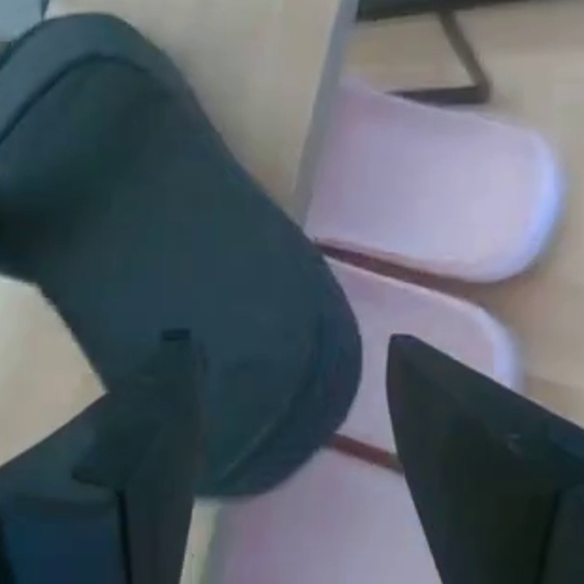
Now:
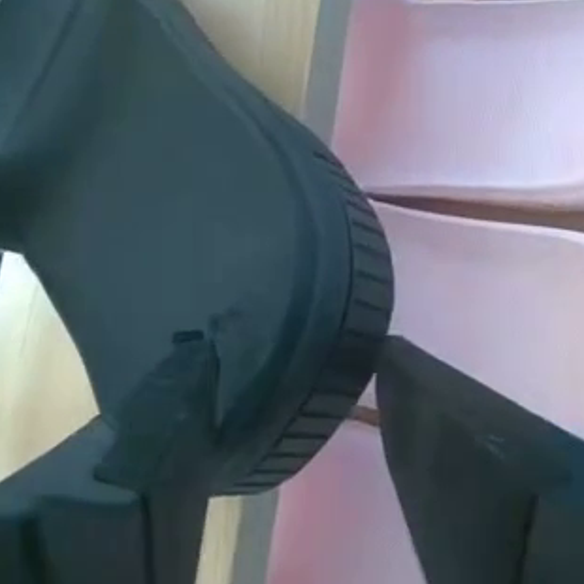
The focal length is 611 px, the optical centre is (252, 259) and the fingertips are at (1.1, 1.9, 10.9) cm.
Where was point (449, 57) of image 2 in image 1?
[371, 141]
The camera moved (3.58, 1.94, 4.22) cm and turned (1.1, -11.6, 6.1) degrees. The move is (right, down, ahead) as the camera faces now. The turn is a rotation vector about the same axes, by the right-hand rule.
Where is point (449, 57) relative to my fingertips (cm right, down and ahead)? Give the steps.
In image 1: (371, 141)
Lens distortion: small
With the camera's turn undone = (371, 141) rotated by (-1.1, 11.6, -6.1) degrees = (492, 127)
Shift in y = 127 - 57 = 70 px
Pixels from centre = 127 - 259 = -132 px
Depth = (focal length * move down - pixels from centre * move ahead) / shift = (611 * 1.94 - (-132) * 4.22) / 70 = (1185.34 - (-557.04)) / 70 = 1742.38 / 70 = 24.9 cm
Right of the camera = (x - centre x) * depth / focal length = (449 - 252) * 24.9 / 611 = 8.0 cm
Down from the camera = (y - centre y) * depth / focal length = (57 - 259) * 24.9 / 611 = -8.2 cm
From the fingertips = (right, down, depth) - fingertips = (8.0, -8.2, 24.9) - (1.1, 1.9, 10.9) = (6.9, -10.1, 14.0) cm
Between the fingers? no
